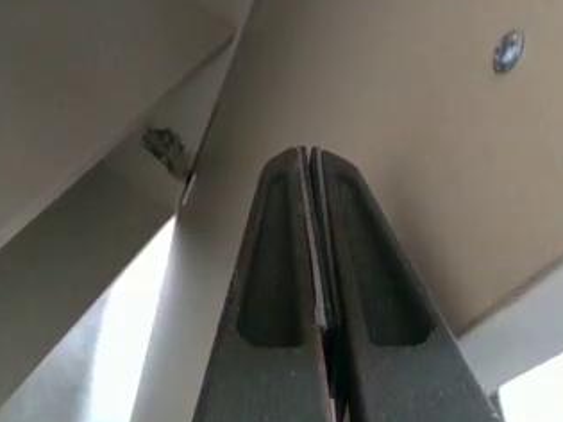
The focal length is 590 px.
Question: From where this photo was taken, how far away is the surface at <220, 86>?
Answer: 18.6 in

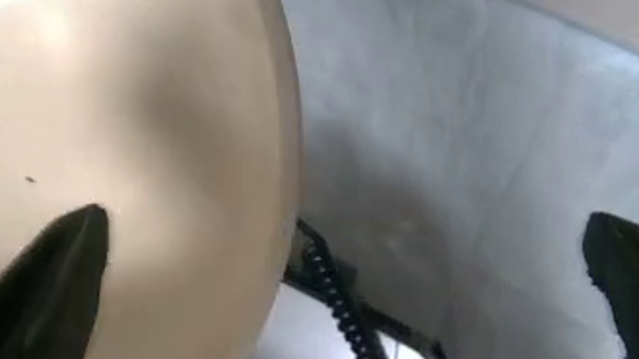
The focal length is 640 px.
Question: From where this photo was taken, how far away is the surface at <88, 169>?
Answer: 6.2 in

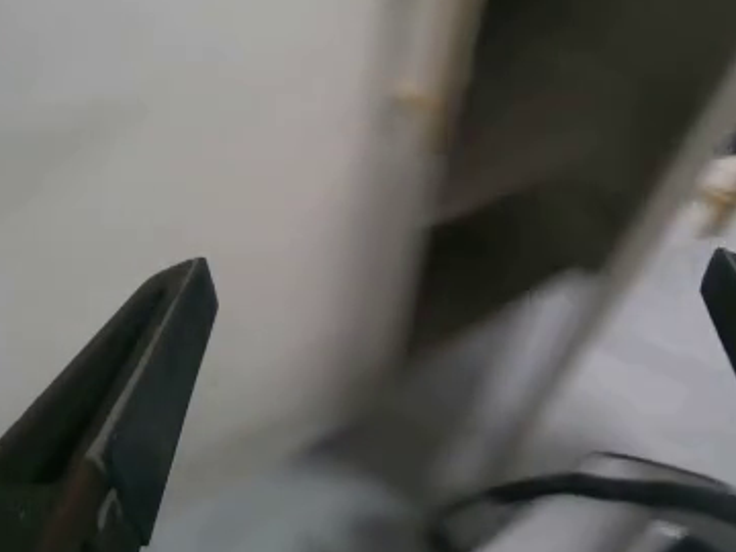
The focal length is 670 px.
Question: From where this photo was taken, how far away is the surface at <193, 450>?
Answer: 23.7 in

